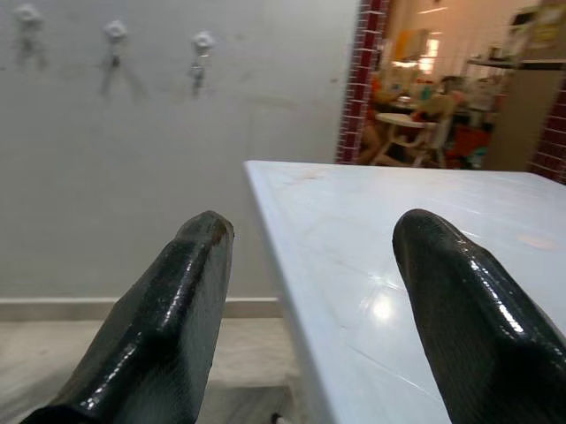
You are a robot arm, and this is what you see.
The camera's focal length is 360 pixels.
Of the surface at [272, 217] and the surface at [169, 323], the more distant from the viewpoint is the surface at [272, 217].
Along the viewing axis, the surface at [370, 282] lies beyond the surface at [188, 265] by 30 centimeters.
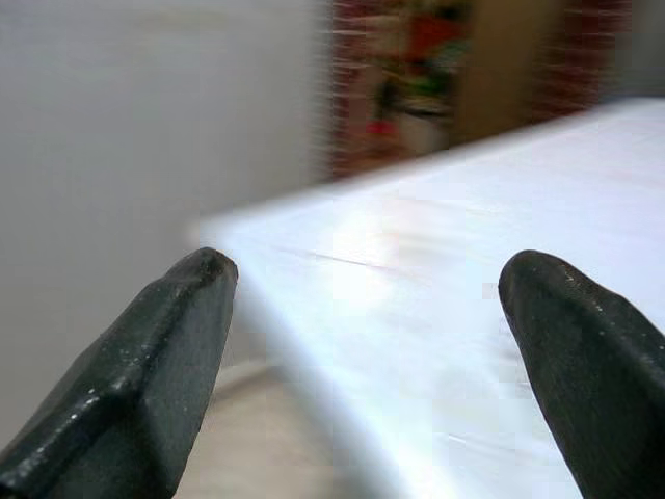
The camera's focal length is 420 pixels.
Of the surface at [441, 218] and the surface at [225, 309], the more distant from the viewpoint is the surface at [441, 218].
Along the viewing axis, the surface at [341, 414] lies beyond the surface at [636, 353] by 14 centimeters.
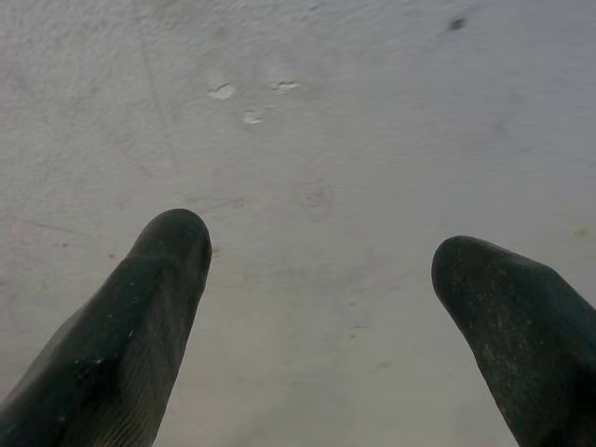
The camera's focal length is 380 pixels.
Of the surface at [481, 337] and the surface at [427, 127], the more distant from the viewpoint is the surface at [427, 127].
